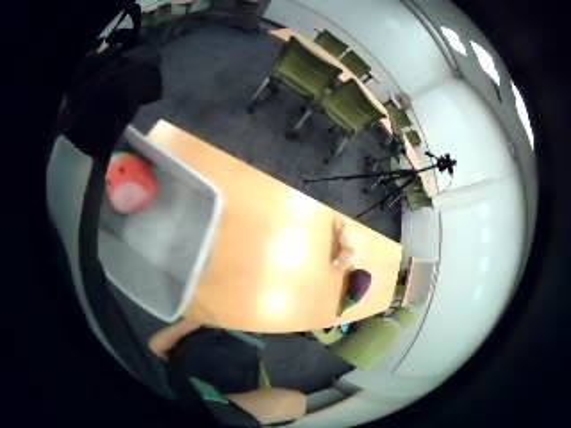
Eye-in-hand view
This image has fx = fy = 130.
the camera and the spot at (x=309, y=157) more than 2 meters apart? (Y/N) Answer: N.
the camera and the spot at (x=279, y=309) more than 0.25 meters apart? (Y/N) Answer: Y.
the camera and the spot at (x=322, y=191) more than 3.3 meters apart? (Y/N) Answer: N.
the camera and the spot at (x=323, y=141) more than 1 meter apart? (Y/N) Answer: Y.
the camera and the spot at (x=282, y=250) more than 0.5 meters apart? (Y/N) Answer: N.
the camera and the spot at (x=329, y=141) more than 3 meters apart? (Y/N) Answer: N.
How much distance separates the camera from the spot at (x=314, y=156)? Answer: I'd estimate 1.42 meters.
